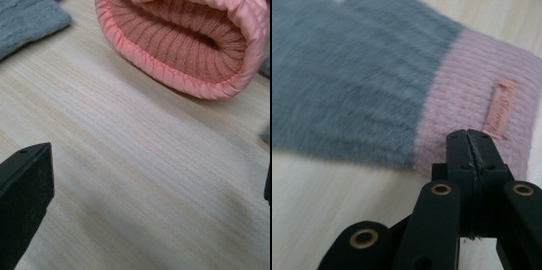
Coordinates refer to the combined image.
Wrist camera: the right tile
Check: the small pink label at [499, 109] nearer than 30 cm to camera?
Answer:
Yes
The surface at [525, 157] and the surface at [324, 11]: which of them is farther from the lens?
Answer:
I think the surface at [324, 11].
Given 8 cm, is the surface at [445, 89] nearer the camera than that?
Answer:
No
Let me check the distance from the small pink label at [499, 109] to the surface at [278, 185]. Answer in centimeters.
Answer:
Roughly 11.5 cm in a straight line.
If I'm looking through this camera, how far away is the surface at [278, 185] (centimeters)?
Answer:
Looks like 11.7 cm.
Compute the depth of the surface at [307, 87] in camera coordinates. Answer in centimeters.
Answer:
I'd estimate 13.1 cm.
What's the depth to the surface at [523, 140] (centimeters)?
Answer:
It's 12.6 cm away.
